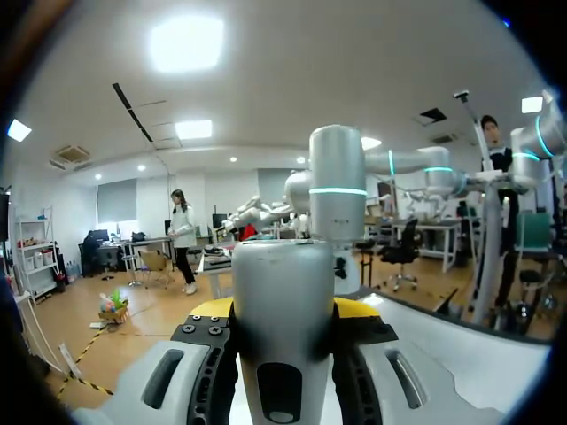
Which object lies further away from the lens, the inspection probe at (283, 346) or the surface at (234, 150)?
A. the inspection probe at (283, 346)
B. the surface at (234, 150)
B
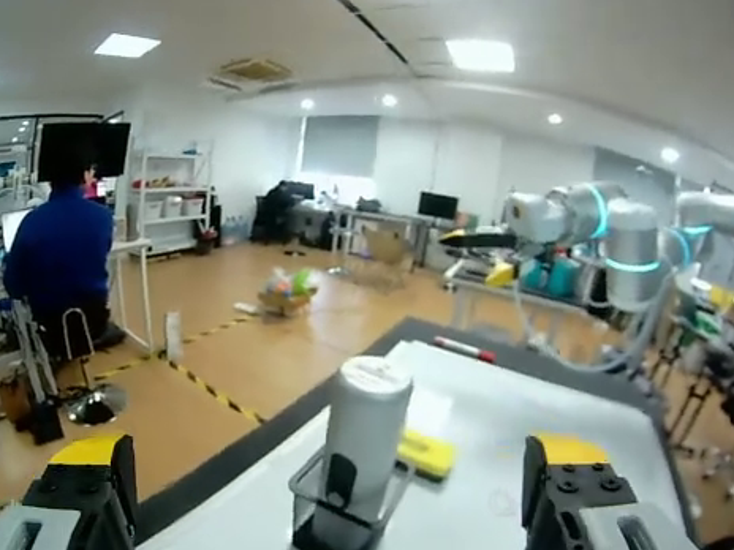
Which object lies further away from the lens, the probe at (367, 419) or the surface at (438, 207)?
A. the probe at (367, 419)
B. the surface at (438, 207)
B
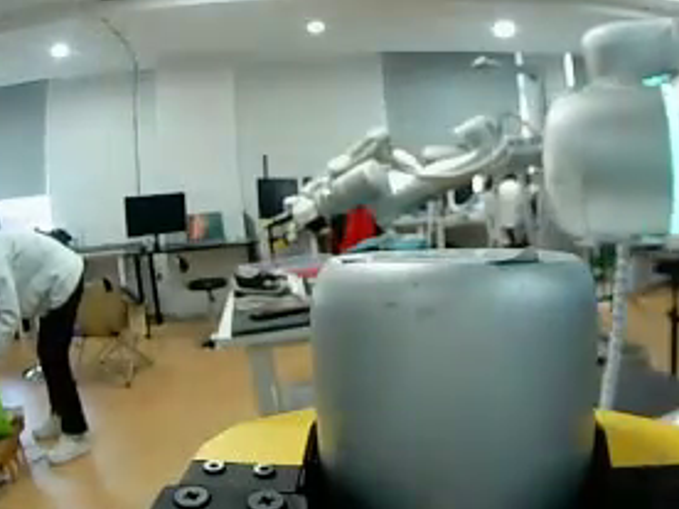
Which object lies further away from the lens, the surface at (70, 25) or the probe at (451, 323)?
A. the surface at (70, 25)
B. the probe at (451, 323)
A
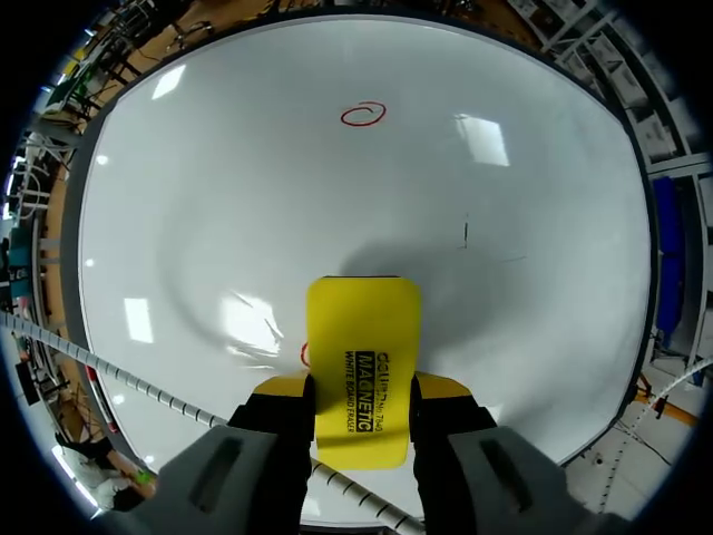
Which object lies further away from the lens, the whiteboard at (547, 177) or the eraser at (363, 340)?
A. the whiteboard
B. the eraser
A
